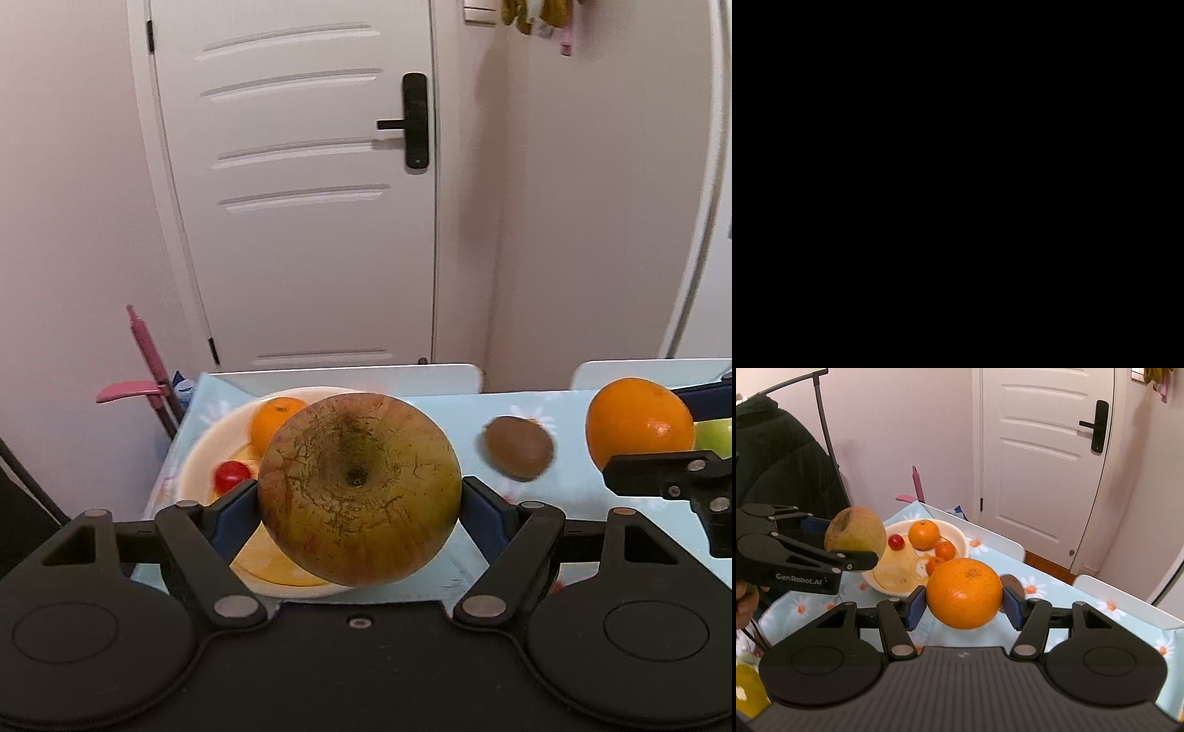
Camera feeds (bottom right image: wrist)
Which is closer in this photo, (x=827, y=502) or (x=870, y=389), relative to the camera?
(x=827, y=502)

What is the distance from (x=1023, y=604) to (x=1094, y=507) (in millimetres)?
1158

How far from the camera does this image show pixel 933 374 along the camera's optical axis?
0.798 meters

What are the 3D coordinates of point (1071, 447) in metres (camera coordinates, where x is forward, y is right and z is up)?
(0.905, 0.571, 0.494)

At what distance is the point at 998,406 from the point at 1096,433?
0.582 meters

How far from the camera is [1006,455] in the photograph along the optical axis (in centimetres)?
118.9

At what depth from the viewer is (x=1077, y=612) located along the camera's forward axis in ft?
0.255

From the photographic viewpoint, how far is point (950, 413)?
101.5cm

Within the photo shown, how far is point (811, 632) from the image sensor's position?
5.5 centimetres

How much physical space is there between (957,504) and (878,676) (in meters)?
1.403

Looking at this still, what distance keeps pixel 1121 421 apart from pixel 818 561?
45.50 inches

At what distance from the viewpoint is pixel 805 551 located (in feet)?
0.406

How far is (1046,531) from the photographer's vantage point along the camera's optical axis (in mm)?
1299

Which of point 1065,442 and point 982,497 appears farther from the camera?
point 982,497

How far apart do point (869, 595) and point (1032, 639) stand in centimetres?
32.8

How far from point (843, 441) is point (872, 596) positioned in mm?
654

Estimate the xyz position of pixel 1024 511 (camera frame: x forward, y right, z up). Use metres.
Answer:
(1.333, 0.405, 0.200)

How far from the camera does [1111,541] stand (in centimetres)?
101.3

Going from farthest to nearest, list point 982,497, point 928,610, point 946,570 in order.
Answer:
point 982,497
point 928,610
point 946,570

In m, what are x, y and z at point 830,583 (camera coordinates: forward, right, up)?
(0.116, -0.087, -0.028)

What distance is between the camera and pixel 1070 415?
814mm

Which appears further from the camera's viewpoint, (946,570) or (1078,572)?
(1078,572)

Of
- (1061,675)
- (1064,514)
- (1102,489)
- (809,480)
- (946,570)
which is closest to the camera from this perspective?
(1061,675)
